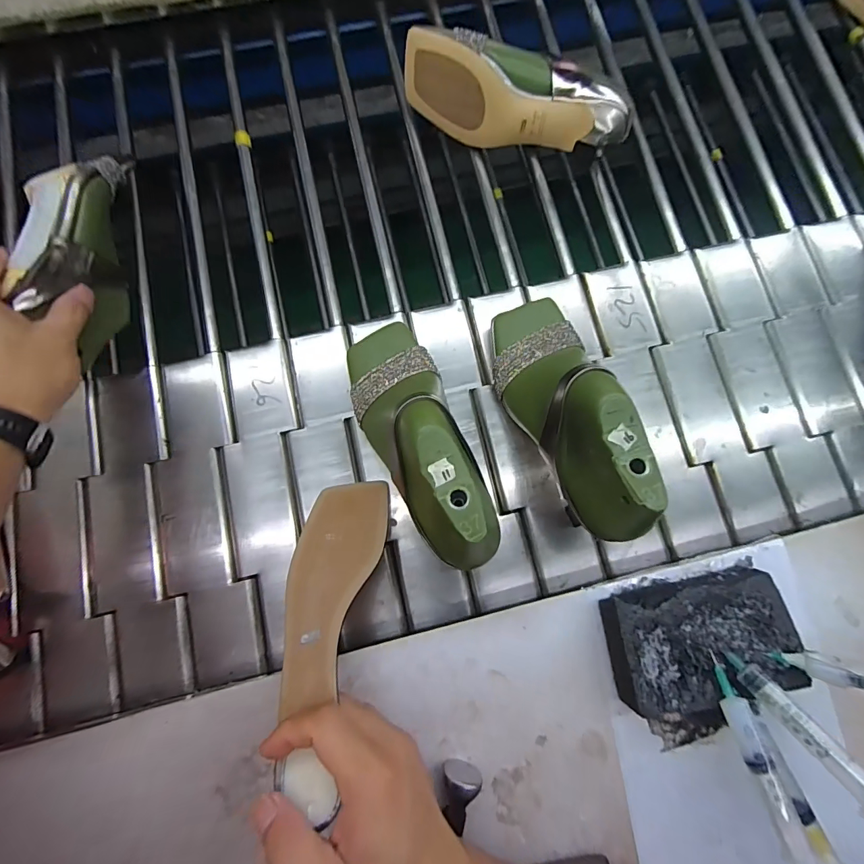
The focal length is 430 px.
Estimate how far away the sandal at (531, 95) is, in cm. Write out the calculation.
Edges: (404, 57), (630, 131)
Physical span: about 25.0 cm
Apparent span = sqrt((630 - 404)^2 + (131 - 57)^2) = 238 px
Distance = focal length * physical span / apparent span = 430 * 25.0 / 238 = 45.2 cm
